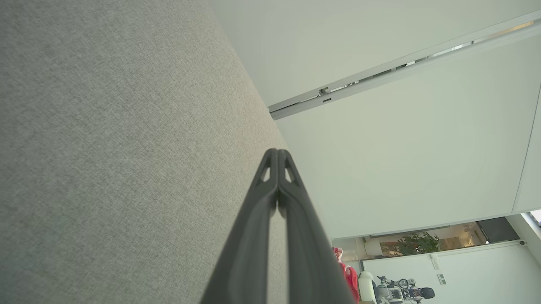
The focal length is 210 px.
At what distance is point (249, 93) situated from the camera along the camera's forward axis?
1.376 feet

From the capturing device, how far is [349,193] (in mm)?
1145

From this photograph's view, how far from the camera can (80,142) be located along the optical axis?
14.3 centimetres

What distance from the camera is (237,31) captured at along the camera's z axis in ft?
2.389

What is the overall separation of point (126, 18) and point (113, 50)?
47 millimetres

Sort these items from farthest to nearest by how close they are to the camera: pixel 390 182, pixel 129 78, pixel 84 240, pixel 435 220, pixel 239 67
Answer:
pixel 435 220 → pixel 390 182 → pixel 239 67 → pixel 129 78 → pixel 84 240

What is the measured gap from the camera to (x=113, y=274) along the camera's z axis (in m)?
0.146

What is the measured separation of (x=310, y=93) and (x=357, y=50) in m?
0.226

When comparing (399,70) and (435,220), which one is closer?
(399,70)

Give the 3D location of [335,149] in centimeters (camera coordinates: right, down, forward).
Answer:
(31.7, 2.3, 98.5)

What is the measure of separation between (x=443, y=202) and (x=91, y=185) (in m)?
1.437

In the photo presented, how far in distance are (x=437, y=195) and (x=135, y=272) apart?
134.2 cm

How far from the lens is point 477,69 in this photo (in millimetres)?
685

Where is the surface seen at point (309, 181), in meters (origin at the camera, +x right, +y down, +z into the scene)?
(0.220, 0.202, 1.132)

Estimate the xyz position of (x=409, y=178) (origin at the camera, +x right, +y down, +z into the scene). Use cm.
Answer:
(70.6, 17.2, 102.0)

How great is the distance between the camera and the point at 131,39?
0.649ft

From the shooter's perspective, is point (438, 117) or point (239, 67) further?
point (438, 117)

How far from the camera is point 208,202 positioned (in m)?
0.235

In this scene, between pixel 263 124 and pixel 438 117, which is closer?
pixel 263 124

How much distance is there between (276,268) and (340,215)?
106.7 cm

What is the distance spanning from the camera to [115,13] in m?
0.189

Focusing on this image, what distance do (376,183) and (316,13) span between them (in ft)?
2.815

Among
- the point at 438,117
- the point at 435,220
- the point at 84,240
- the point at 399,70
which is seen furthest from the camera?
the point at 435,220
